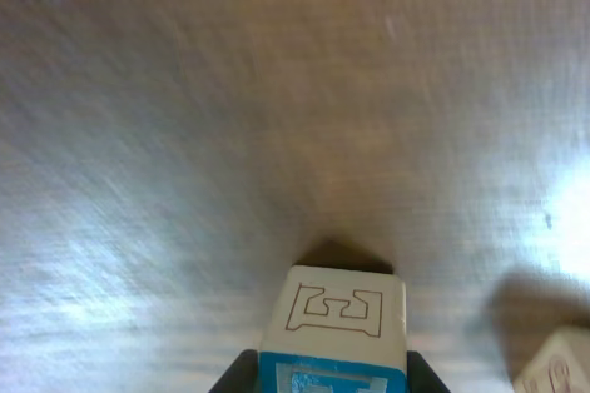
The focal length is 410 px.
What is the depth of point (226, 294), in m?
0.115
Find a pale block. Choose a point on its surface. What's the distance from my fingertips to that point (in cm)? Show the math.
Where the fingertips would meet: at (327, 373), depth: about 9.5 cm
Pale block: at (333, 351), depth: about 8.0 cm
Ahead = object depth - fingertip depth = 8.0 - 9.5 = -1.5 cm
Right of the fingertips: about 0.1 cm
Down from the fingertips: about -1.0 cm
Distance = sqrt(ahead^2 + right^2 + down^2) = sqrt((-1.5)^2 + 0.1^2 + (-1.0)^2) = 1.8 cm
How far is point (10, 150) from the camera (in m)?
0.096
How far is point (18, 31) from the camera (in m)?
0.083
